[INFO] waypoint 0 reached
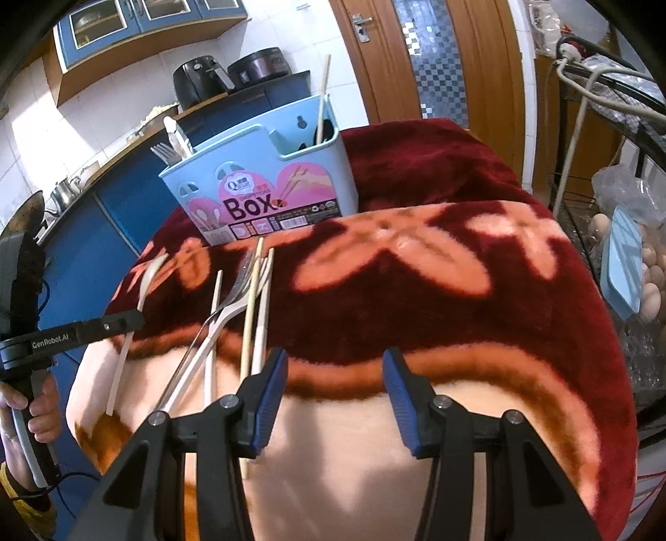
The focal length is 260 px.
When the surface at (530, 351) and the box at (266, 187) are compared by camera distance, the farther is the box at (266, 187).
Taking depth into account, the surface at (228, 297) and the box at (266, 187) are 103 mm apart.
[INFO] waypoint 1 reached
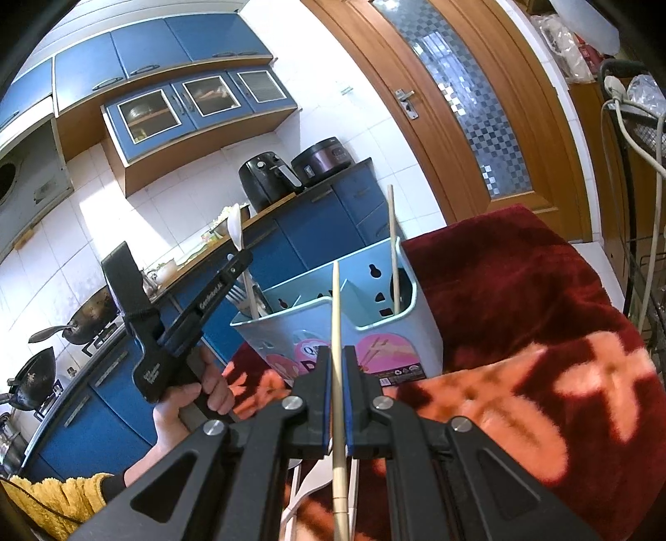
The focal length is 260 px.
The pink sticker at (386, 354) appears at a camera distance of 201 mm.
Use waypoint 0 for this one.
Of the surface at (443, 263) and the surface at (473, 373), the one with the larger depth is the surface at (443, 263).
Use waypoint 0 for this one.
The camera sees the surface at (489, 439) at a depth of 61 mm.
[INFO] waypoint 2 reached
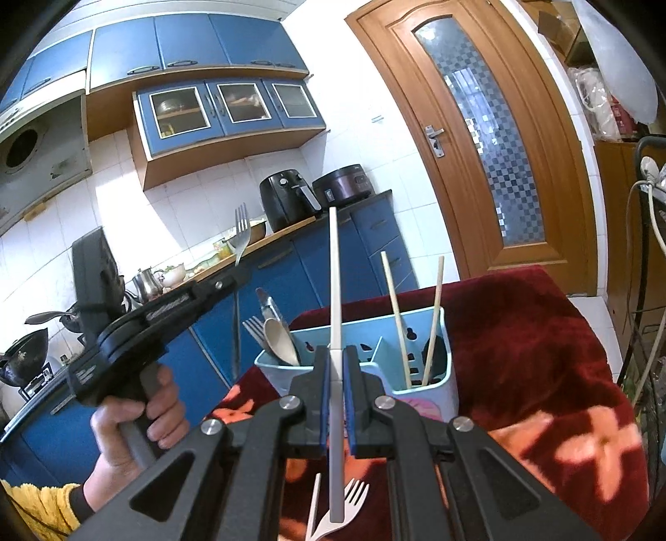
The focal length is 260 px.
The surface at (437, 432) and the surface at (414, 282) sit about 1568 mm from each other.
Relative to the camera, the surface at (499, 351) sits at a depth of 254 mm.
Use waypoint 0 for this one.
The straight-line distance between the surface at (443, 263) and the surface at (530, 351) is 82 mm.
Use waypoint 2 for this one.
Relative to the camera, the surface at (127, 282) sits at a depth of 869 mm.
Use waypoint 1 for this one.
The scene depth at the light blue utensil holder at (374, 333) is 191 mm.
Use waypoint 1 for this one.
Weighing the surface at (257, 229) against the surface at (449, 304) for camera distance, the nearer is the surface at (449, 304).
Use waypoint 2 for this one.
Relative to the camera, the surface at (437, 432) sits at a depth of 70 mm.
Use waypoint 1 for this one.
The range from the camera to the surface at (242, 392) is 337 mm.
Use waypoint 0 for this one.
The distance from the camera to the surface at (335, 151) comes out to 191 mm.
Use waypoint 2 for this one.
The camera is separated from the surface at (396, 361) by 247 mm.
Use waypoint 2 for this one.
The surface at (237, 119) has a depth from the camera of 958 mm.
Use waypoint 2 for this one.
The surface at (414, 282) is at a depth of 1562 mm.
